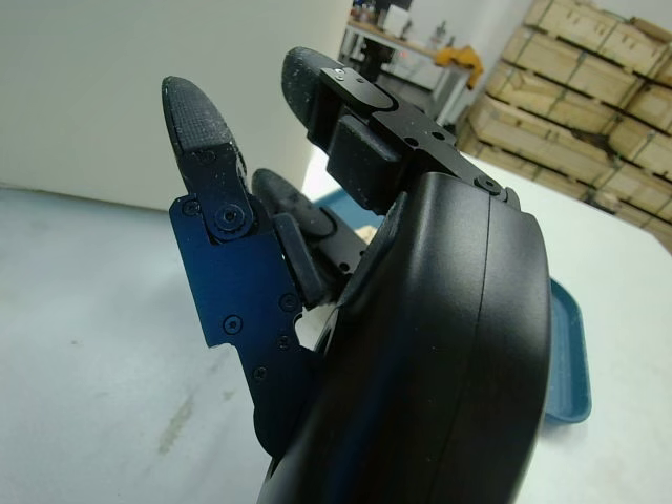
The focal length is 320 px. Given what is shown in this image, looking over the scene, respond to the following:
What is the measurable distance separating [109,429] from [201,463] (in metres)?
0.044

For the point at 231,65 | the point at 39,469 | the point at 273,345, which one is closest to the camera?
the point at 273,345

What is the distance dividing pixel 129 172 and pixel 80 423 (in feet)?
0.513

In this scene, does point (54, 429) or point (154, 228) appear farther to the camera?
point (154, 228)

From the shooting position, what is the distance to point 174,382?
0.163 metres

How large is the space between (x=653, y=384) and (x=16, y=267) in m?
0.491

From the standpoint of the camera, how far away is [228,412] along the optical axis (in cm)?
15.9

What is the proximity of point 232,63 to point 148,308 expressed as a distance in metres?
0.151

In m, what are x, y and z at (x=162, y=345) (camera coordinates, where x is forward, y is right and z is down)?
(0.175, -0.091, 0.054)

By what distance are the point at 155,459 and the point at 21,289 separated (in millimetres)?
126

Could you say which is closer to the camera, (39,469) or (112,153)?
(39,469)

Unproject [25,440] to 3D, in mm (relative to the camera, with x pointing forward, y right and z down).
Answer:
(129, -127, 81)

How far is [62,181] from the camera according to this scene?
21.8cm

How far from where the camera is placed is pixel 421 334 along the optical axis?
0.057 meters

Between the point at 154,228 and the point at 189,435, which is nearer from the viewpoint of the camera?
the point at 189,435

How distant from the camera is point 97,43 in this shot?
172 millimetres

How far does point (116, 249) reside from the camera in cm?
21.4

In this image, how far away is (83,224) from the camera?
222 mm

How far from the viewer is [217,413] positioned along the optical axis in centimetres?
15.8

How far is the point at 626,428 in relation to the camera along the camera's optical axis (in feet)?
0.731

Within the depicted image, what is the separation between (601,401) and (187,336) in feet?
0.983

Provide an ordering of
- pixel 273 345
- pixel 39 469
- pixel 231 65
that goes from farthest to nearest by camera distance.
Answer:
pixel 231 65 → pixel 39 469 → pixel 273 345

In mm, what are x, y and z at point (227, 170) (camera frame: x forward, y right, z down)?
(78, -24, -19)
